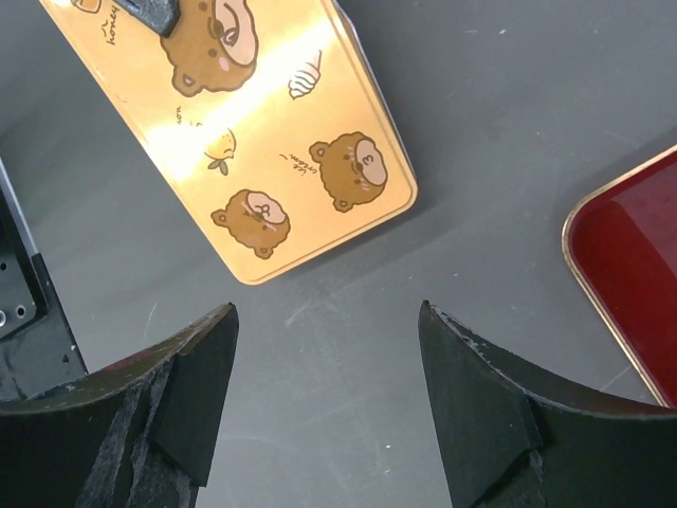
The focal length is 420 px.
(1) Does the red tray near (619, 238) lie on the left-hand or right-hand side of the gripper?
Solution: right
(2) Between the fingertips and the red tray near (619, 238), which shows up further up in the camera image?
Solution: the red tray near (619, 238)
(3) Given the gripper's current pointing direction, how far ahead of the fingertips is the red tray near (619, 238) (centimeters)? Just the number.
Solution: 7.8
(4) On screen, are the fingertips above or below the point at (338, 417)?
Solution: above
